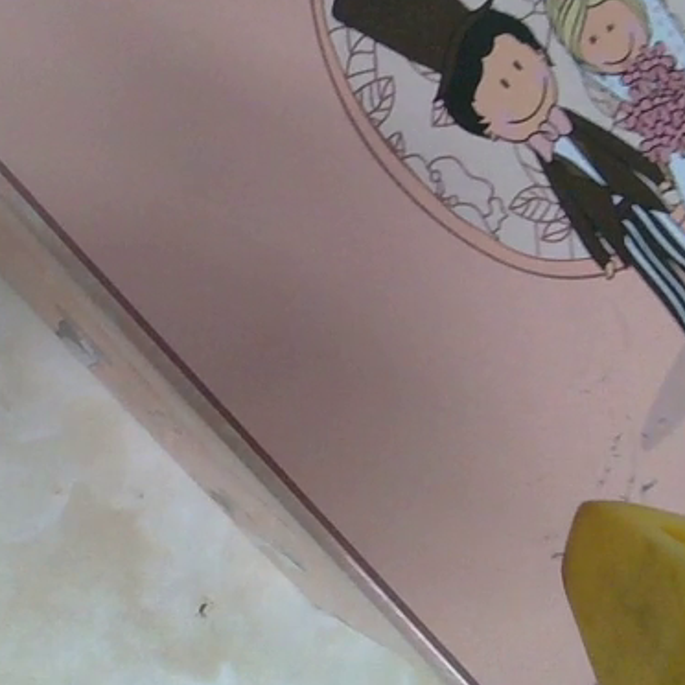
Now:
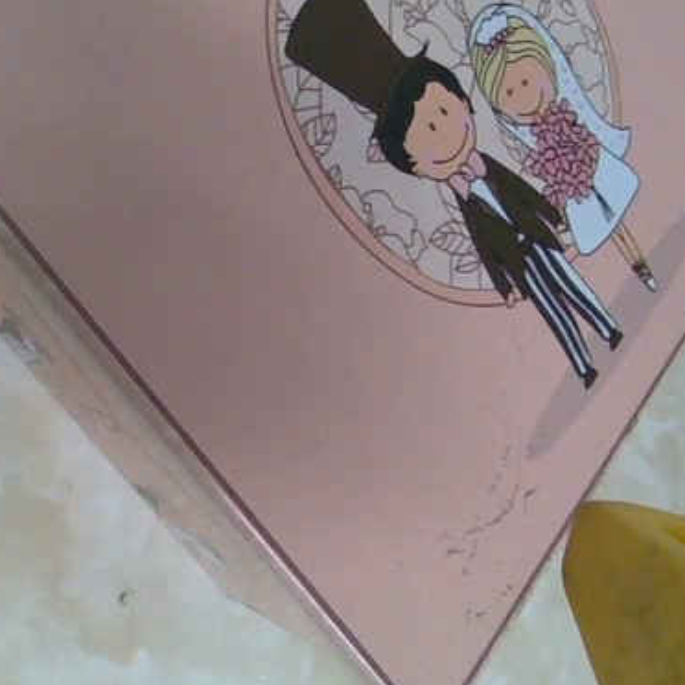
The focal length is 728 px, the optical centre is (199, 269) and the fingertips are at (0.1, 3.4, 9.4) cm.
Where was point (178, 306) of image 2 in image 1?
[229, 294]
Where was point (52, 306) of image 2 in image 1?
[93, 299]
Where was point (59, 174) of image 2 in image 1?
[93, 160]
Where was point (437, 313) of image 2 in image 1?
[524, 289]
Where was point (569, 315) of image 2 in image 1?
[682, 284]
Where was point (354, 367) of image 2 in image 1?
[432, 352]
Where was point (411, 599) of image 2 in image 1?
[512, 608]
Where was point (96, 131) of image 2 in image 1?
[130, 113]
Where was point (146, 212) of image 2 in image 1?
[188, 195]
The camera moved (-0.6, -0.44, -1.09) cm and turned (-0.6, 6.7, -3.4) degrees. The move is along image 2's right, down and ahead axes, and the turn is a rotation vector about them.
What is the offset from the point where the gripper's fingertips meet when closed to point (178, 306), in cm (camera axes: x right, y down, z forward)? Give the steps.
Match in image 1: (229, 294)
Lens distortion: small
Corrected for the turn = (229, 294) rotated by (0.6, -6.7, 3.4) degrees = (142, 286)
Shift in x = 142 - 178 = -36 px
Pixels from centre = 142 - 199 = -57 px
Depth = (focal length * move right - pixels from centre * move ahead) / shift = (728 * (-0.6) - (-57) * (-1.09)) / (-36) = (-436.8 - 62.13) / (-36) = -498.93 / (-36) = 13.9 cm
Right of the camera = (x - centre x) * depth / focal length = (178 - 199) * 13.9 / 728 = -0.4 cm
Down from the camera = (y - centre y) * depth / focal length = (306 - 269) * 13.9 / 728 = 0.7 cm
From the fingertips = (right, down, depth) - fingertips = (-0.4, 0.7, 13.9) - (0.1, 3.4, 9.4) = (-0.5, -2.7, 4.5) cm
Between the fingers? no
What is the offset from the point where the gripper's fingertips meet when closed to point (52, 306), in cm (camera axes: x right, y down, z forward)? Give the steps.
Match in image 1: (93, 299)
Lens distortion: small
Corrected for the turn = (93, 299) rotated by (0.6, -6.7, 3.4) degrees = (3, 283)
Shift in x = 3 - 52 = -49 px
Pixels from centre = 3 - 199 = -196 px
Depth = (focal length * move right - pixels from centre * move ahead) / shift = (728 * (-0.6) - (-196) * (-1.09)) / (-49) = (-436.8 - 213.64) / (-49) = -650.44 / (-49) = 13.3 cm
Right of the camera = (x - centre x) * depth / focal length = (52 - 199) * 13.3 / 728 = -2.7 cm
Down from the camera = (y - centre y) * depth / focal length = (306 - 269) * 13.3 / 728 = 0.7 cm
From the fingertips = (right, down, depth) - fingertips = (-2.7, 0.7, 13.3) - (0.1, 3.4, 9.4) = (-2.8, -2.7, 3.9) cm
Between the fingers? no
